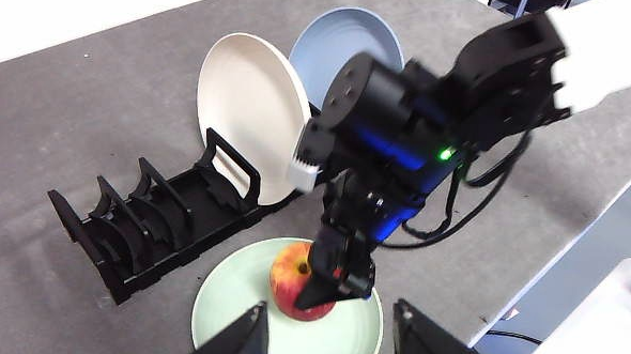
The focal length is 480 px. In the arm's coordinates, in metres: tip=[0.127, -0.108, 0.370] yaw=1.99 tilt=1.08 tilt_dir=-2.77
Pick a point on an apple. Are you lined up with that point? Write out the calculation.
Apple: at (289, 274)
Going straight down, the gripper lands: below the image
Gap right in the image ≈ -0.017 m
Gap up in the image ≈ 0.211 m
Image right, in the arm's axes = (cos(yaw), sin(yaw)) = (cos(1.99), sin(1.99)) = (-0.407, 0.913)
Image up, in the arm's axes = (-sin(yaw), cos(yaw)) = (-0.913, -0.407)
Move = gap right × image right + gap up × image up = -0.017 × (-0.407, 0.913) + 0.211 × (-0.913, -0.407) = (-0.186, -0.101) m
Target = tip + move = (0.127, -0.108) + (-0.186, -0.101) = (-0.059, -0.209) m
Distance to move = √((-0.186)² + (-0.101)²) = 0.212 m
Lined up (within 0.02 m)? 0.212 ≥ 0.02, so no
